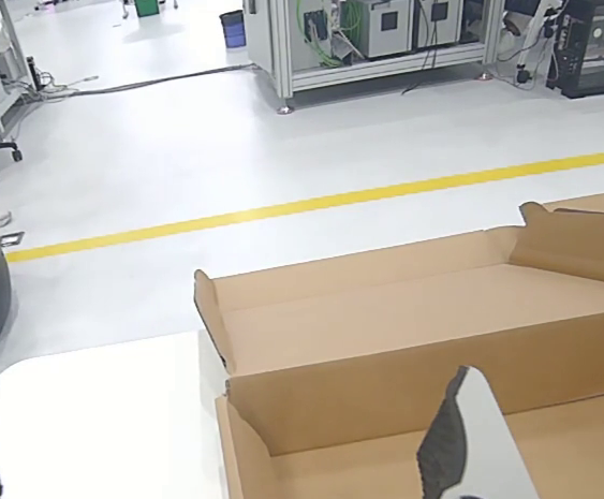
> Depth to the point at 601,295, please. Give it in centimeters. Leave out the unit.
41.4
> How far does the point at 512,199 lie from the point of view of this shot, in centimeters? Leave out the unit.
211.6
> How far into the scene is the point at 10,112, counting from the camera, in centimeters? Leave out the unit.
341.2
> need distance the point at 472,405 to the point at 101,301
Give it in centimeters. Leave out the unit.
173.0
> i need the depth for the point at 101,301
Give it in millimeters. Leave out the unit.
1680
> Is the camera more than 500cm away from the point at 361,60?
No.
